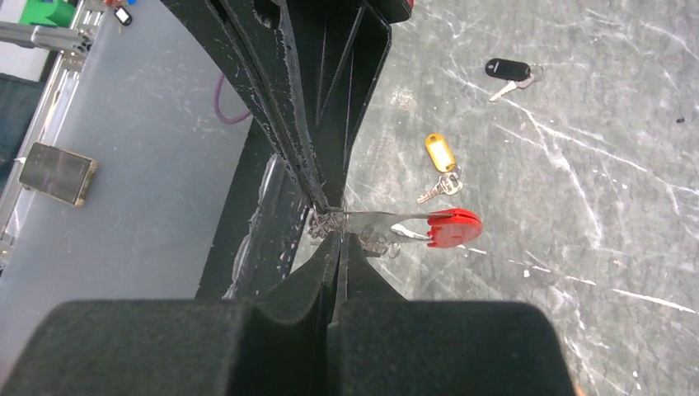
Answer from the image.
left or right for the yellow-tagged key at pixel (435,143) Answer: Right.
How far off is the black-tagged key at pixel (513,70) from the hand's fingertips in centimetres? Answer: 35.1 cm.
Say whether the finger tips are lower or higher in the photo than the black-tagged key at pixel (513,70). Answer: Lower.
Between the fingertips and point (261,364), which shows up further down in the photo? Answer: Point (261,364).
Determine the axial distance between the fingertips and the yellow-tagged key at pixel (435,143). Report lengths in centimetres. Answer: 22.9 cm.
